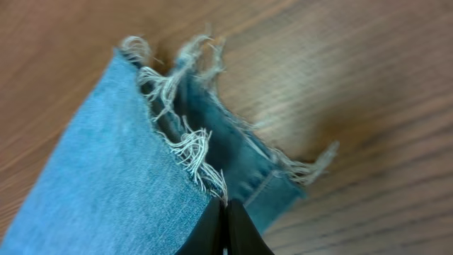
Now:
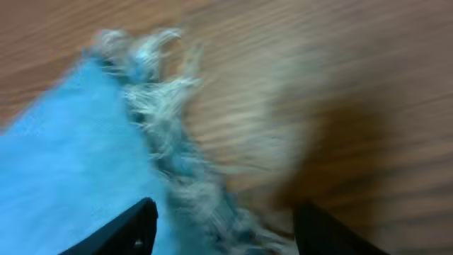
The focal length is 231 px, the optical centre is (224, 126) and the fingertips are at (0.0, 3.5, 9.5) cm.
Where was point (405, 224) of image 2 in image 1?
[414, 161]
